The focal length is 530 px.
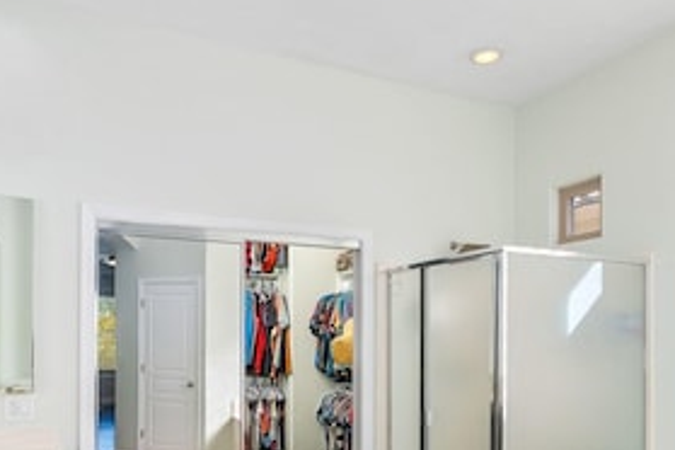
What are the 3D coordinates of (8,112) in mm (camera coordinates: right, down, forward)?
(-1426, -447, 2418)

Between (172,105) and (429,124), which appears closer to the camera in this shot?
(172,105)

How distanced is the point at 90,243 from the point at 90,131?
0.52 meters

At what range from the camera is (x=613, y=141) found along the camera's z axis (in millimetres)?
2903

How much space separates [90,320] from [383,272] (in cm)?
155

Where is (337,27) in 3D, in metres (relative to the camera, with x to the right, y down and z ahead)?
(0.00, -0.89, 2.75)

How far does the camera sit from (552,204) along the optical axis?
10.6ft

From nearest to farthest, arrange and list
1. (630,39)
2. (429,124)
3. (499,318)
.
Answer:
1. (499,318)
2. (630,39)
3. (429,124)

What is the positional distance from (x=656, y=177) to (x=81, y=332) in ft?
9.16

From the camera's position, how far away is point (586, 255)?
257 centimetres

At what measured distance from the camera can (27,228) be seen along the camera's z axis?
2.35 meters

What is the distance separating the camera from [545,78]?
3.21 metres

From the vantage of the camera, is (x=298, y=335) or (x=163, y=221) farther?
(x=298, y=335)

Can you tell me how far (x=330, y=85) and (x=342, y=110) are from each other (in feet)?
0.46

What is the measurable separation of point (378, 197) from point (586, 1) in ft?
4.28

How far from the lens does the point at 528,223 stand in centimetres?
335

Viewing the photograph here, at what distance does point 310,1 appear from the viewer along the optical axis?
2554 mm

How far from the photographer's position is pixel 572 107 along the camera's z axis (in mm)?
3188

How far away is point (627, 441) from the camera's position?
8.06ft

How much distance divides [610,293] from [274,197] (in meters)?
1.75

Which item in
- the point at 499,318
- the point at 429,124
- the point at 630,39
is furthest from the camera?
the point at 429,124

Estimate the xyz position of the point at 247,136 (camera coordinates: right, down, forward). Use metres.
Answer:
(-0.46, -0.41, 2.85)

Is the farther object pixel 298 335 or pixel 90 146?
pixel 298 335
